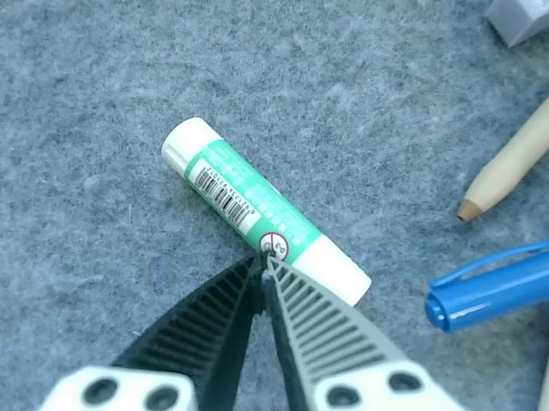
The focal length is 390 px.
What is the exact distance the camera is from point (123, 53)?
0.564 ft

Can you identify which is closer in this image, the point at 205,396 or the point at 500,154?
the point at 205,396

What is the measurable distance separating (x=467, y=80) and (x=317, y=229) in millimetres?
86

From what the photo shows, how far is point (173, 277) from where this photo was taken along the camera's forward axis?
0.15 meters

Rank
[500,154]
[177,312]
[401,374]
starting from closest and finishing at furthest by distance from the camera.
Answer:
[401,374] → [177,312] → [500,154]

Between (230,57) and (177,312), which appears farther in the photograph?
(230,57)

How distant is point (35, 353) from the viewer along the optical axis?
0.15 metres

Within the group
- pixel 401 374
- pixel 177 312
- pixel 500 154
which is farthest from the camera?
pixel 500 154

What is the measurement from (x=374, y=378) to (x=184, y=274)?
10.0 cm

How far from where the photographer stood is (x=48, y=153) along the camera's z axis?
0.556 feet

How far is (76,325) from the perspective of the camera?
6.11 inches

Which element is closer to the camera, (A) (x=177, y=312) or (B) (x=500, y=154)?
(A) (x=177, y=312)

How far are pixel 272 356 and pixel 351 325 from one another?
0.07 metres

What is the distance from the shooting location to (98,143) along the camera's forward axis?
0.552ft

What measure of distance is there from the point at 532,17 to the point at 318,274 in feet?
0.42

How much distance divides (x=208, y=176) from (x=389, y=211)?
0.07 meters

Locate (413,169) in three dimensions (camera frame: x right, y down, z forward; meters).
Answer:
(0.052, -0.012, 0.153)

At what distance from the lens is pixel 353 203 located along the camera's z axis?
153 mm

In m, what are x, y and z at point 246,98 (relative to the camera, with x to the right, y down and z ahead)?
(-0.014, -0.043, 0.164)

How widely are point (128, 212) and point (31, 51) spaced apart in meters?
0.09

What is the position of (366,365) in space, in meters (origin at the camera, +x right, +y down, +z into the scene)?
(0.017, 0.033, 0.077)

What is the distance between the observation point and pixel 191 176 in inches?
5.99

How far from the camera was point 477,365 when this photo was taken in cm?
13.9
